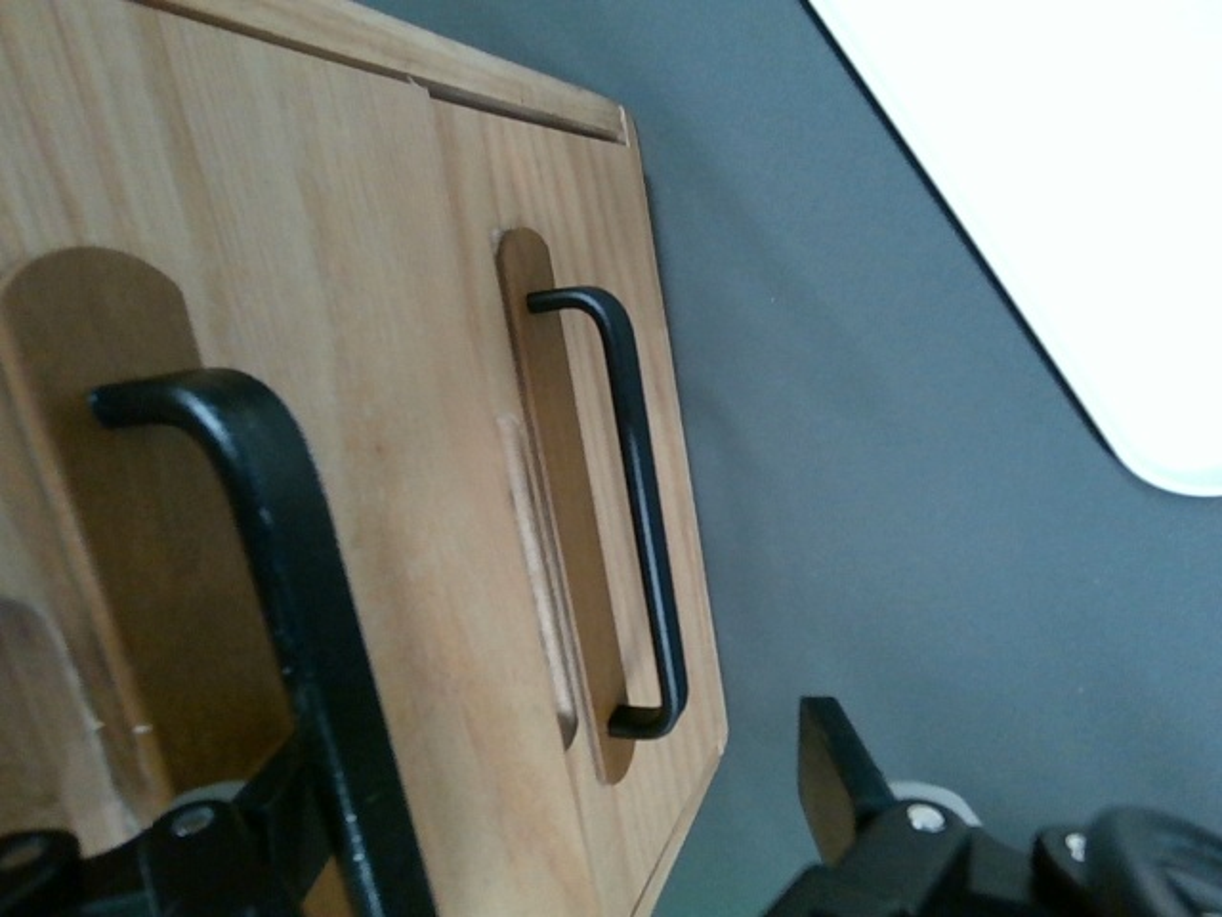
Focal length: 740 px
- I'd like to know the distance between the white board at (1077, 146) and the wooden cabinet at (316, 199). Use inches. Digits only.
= 10.9
